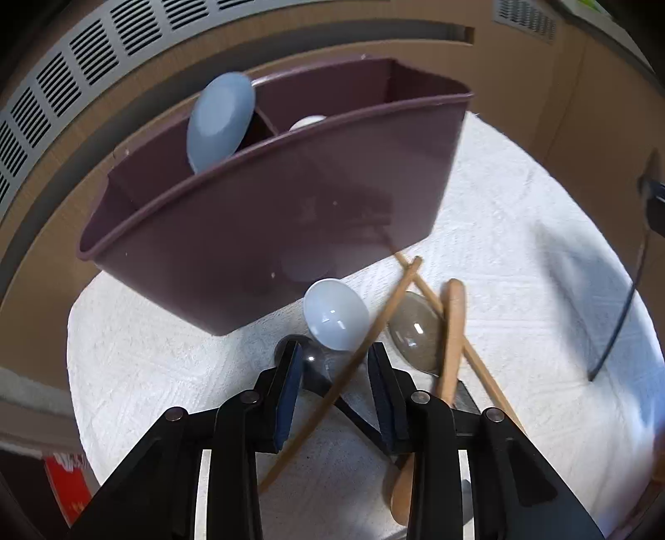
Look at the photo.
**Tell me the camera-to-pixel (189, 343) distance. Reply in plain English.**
It's 15 centimeters away.

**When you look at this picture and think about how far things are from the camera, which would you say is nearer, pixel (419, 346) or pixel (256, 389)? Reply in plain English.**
The closer one is pixel (256, 389).

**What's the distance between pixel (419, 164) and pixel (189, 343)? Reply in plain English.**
18 centimeters or so.

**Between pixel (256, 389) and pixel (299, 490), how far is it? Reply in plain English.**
Straight line: 8 centimeters.

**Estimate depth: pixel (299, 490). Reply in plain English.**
I'd estimate 11 centimeters.

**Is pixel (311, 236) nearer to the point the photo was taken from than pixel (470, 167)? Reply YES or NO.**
YES.

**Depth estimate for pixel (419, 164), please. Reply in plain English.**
Looks like 11 centimeters.

